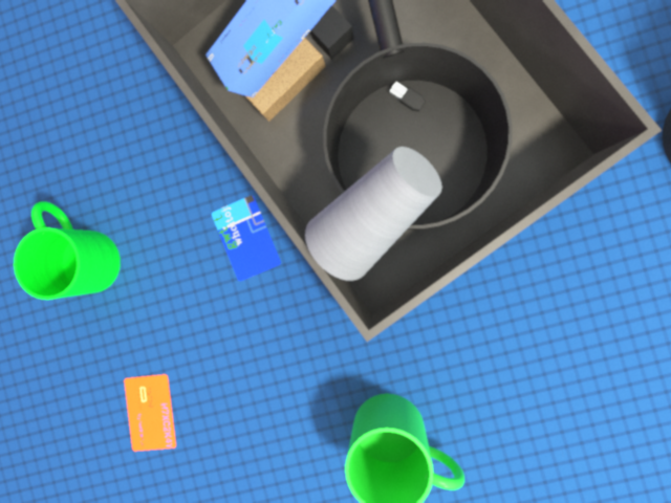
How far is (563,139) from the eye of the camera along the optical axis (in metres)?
0.566

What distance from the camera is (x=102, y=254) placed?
58.0cm

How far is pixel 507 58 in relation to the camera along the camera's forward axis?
571 mm

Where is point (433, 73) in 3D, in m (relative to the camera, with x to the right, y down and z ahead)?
(0.100, -0.183, 0.550)

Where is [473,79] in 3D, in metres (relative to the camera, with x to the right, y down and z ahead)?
(0.131, -0.164, 0.511)

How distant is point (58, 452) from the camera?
0.626 m

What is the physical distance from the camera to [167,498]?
613 mm

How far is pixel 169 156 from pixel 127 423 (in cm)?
32.0

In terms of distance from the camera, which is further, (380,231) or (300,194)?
(300,194)

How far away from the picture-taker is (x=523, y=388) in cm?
57.3

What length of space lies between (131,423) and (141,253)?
0.664 ft

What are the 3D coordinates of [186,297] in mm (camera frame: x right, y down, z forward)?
(-174, 53, 610)

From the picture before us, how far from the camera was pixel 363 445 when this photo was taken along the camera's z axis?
0.586 metres

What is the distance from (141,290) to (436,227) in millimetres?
348

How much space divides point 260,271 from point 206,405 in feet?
0.551

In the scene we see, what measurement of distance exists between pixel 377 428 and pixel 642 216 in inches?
13.80

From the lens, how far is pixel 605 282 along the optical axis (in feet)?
1.854

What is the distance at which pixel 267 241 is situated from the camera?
1.966 ft

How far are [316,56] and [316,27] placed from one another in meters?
0.030
